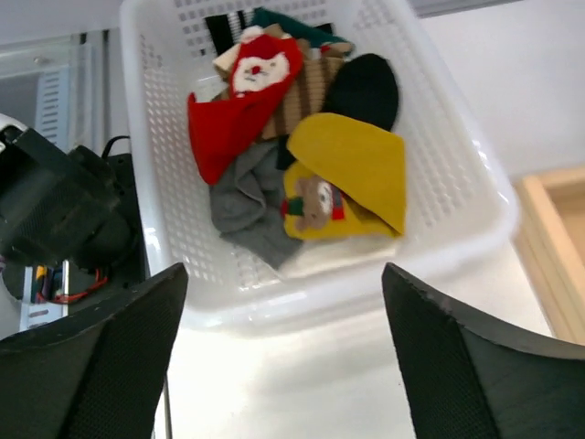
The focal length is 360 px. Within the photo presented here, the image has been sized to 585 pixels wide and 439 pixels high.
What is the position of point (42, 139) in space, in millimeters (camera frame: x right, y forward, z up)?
(-161, 229, 54)

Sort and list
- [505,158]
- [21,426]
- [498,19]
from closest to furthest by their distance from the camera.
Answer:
1. [21,426]
2. [505,158]
3. [498,19]

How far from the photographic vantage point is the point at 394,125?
356 millimetres

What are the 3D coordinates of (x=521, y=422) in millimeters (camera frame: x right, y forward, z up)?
(41, 63, -35)

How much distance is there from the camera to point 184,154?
0.348m

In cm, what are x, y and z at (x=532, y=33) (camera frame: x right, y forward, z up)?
(30.9, 45.5, 24.3)

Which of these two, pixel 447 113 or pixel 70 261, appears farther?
pixel 70 261

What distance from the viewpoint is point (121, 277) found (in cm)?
34.1

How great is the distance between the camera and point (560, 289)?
0.299 meters

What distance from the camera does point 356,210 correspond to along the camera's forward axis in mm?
311

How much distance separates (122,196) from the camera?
1.229 feet

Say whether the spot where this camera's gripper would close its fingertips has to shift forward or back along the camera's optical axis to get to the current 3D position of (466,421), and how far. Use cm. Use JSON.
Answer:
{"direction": "back", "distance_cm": 6.8}

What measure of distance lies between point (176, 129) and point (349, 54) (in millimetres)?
211

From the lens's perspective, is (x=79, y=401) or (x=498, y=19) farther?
(x=498, y=19)

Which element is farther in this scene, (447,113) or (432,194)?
(432,194)

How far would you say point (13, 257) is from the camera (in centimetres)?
22.8

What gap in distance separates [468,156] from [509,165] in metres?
0.141

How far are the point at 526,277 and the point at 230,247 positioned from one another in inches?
11.22

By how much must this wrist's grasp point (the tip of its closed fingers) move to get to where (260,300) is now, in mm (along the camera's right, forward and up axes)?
(-17, 86, -31)

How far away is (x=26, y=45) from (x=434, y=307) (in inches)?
23.35

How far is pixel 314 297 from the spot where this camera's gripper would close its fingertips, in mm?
92

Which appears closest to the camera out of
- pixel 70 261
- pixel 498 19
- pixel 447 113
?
pixel 447 113

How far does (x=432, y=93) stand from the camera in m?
0.308

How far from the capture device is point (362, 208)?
1.039 ft

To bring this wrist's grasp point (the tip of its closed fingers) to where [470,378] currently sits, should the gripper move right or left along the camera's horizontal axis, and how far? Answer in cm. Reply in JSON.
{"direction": "right", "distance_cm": 4.4}

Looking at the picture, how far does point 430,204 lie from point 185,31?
31.7 cm

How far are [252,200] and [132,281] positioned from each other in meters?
0.137
